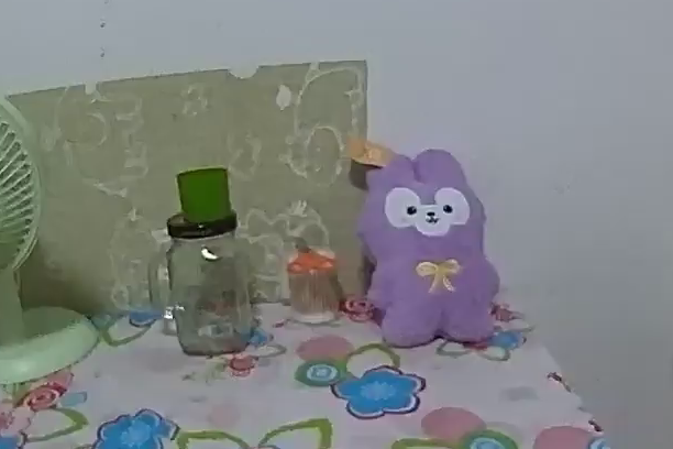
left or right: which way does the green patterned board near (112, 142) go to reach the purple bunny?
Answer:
right
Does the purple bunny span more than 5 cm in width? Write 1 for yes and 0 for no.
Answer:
1
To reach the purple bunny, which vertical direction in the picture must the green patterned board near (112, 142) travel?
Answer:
down
